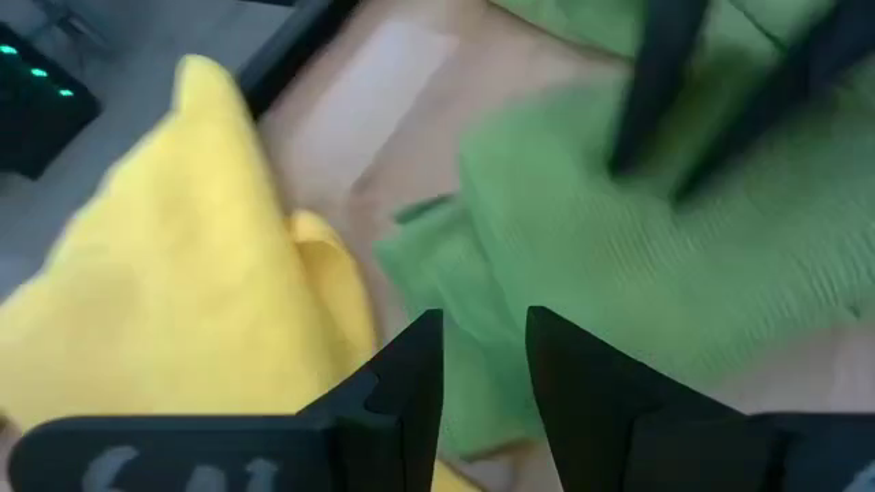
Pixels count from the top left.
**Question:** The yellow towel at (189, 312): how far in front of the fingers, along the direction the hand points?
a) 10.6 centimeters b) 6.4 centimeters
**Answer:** b)

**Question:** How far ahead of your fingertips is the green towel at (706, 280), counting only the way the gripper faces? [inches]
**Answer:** 0.6 inches

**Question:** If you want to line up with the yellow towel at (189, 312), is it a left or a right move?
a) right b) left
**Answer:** b)

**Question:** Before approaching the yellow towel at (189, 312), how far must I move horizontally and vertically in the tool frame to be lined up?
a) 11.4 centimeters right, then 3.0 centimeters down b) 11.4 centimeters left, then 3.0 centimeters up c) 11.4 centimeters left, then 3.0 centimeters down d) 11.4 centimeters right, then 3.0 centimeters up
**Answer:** c)

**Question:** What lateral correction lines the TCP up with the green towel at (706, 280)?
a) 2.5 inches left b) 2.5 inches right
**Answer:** b)

